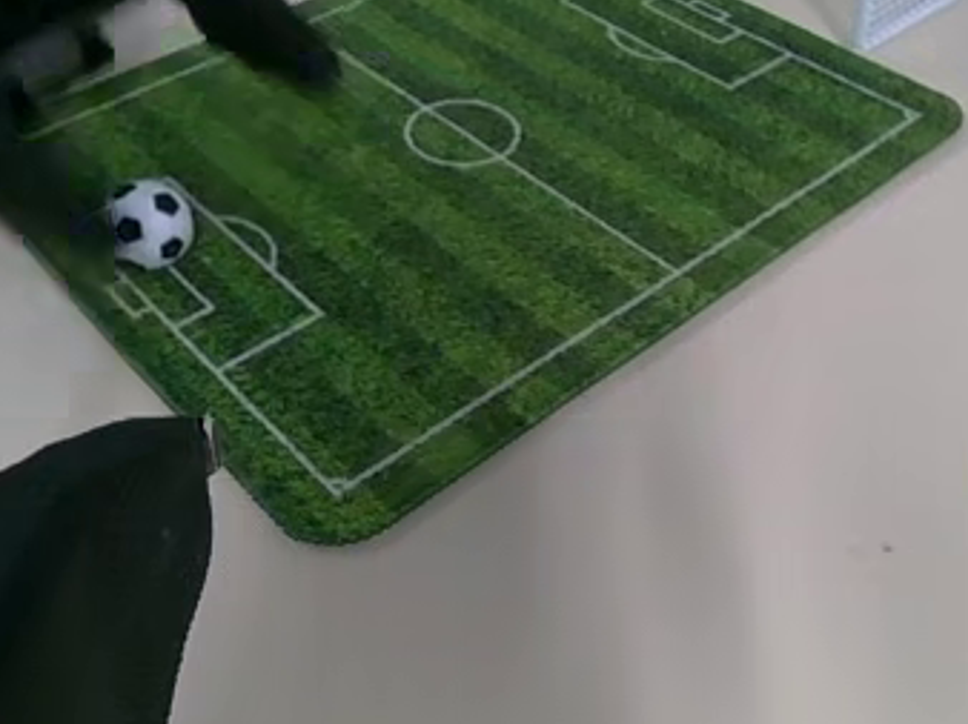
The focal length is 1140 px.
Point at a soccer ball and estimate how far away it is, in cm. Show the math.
Location: (150, 213)
Opposite edges: (150, 181), (150, 267)
Span in the image = 267 - 181 = 86 px
Real span ~ 2.2 cm
Depth = focal length * real span / span in the image = 1140 * 2.2 / 86 = 29.2 cm
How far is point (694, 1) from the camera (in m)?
0.397
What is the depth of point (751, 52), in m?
0.373
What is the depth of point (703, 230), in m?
0.307
